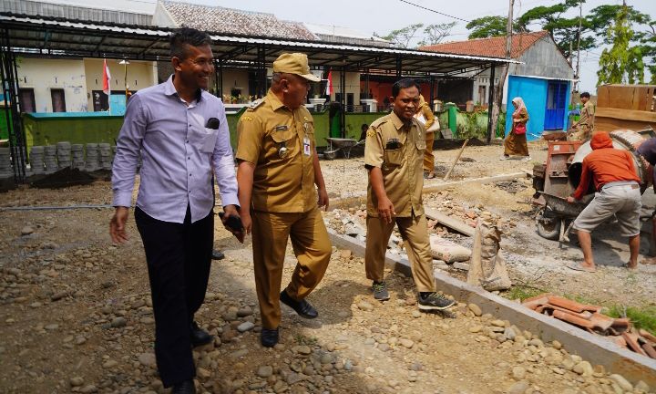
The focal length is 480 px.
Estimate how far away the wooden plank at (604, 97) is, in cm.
849.2
